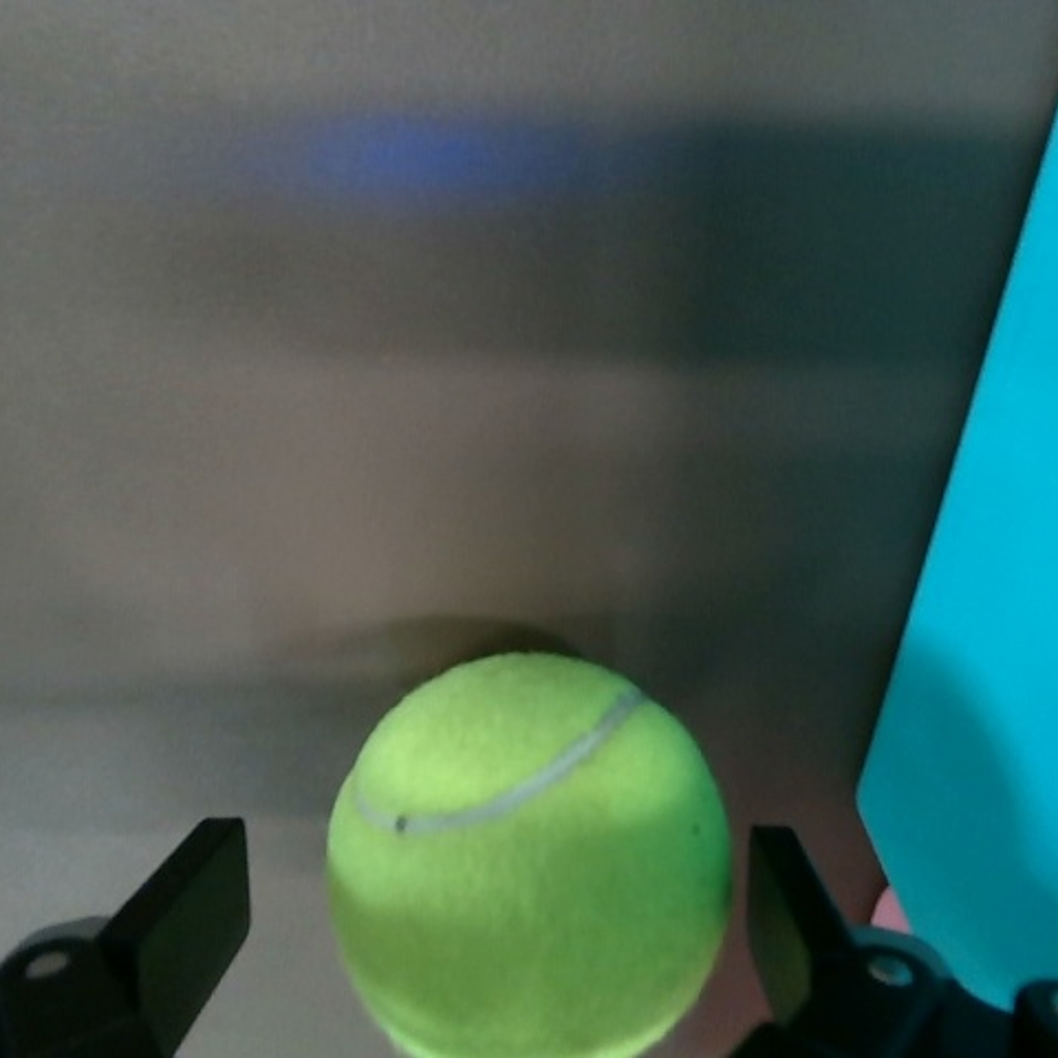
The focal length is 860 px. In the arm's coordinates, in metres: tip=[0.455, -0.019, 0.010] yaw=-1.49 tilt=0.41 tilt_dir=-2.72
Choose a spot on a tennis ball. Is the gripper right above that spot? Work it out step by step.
Tennis ball: at (527, 869)
Going straight down, the gripper lands at: (496, 782)
Offset right in the image ≈ 0.001 m
Offset up in the image ≈ 0.030 m, after correcting for the viewing angle (in raw pixels, the point is below the landing spot)
Image right, in the arm's axes = (cos(yaw), sin(yaw)) = (cos(-1.49), sin(-1.49)) = (0.081, -0.997)
Image up, in the arm's axes = (-sin(yaw), cos(yaw)) = (0.997, 0.081)
Move = offset right × image right + offset up × image up = 0.001 × (0.081, -0.997) + 0.030 × (0.997, 0.081) = (0.030, 0.001) m
Target = tip + move = (0.455, -0.019) + (0.030, 0.001) = (0.485, -0.018) m
Length of the move = √(0.030² + 0.001²) = 0.030 m
Lined up (within 0.02 m)? 0.030 ≥ 0.02, so no
